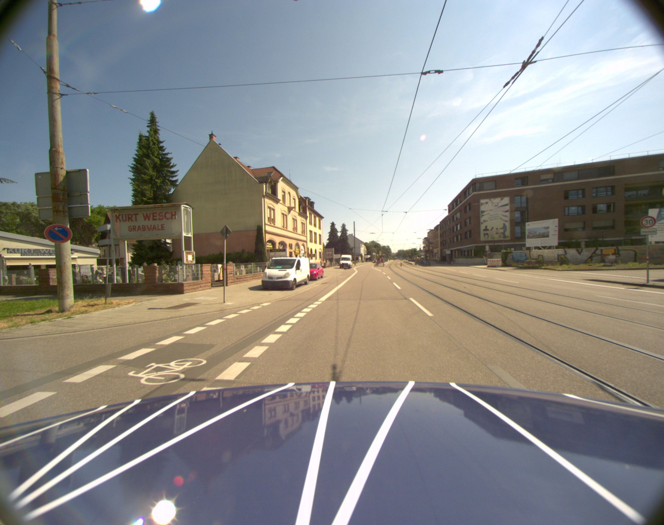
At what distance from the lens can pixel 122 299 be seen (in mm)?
10870

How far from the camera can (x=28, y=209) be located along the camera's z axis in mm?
38617

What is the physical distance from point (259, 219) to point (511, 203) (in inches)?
1866

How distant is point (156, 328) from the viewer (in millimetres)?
6222

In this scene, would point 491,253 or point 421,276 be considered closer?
point 421,276

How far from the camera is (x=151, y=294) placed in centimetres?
1135

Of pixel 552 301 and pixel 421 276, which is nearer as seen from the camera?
pixel 552 301

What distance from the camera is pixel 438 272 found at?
81.4 ft

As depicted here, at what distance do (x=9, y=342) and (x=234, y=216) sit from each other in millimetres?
23319

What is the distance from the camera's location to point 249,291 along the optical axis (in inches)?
527

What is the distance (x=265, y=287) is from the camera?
13174mm

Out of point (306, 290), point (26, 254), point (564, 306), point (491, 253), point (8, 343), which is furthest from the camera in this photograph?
point (491, 253)

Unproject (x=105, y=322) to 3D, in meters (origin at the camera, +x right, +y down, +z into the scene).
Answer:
(-6.62, 1.67, 6.79)

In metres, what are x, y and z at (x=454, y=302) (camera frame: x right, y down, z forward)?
(4.42, 1.35, 8.50)

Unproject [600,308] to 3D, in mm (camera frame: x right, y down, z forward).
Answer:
(8023, 1285, 6991)

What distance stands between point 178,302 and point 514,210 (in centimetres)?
5571

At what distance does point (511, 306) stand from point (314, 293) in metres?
8.68

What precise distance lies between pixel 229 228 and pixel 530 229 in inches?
1424

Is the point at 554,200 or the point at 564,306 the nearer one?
the point at 564,306

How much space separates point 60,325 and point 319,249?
43864 millimetres

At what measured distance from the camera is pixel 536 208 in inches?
1727

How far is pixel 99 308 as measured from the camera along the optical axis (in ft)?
27.5

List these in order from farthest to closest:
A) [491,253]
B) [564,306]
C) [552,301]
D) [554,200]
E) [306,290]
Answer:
[554,200], [491,253], [306,290], [552,301], [564,306]
